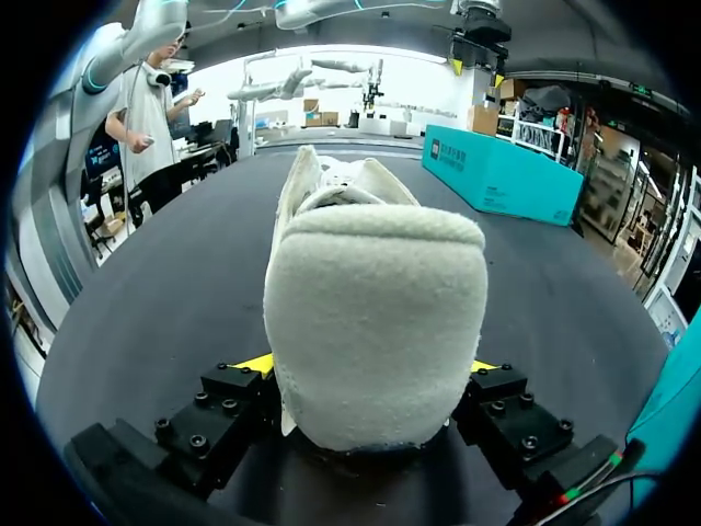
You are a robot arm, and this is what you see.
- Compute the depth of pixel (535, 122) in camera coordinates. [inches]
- Looks like 85.6 inches.
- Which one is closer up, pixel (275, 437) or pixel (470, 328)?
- pixel (470, 328)
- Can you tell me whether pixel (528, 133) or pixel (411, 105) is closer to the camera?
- Pixel (528, 133), I think.
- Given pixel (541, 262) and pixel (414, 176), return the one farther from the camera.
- I think pixel (414, 176).
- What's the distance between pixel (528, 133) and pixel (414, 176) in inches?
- The distance is about 140.5 inches.
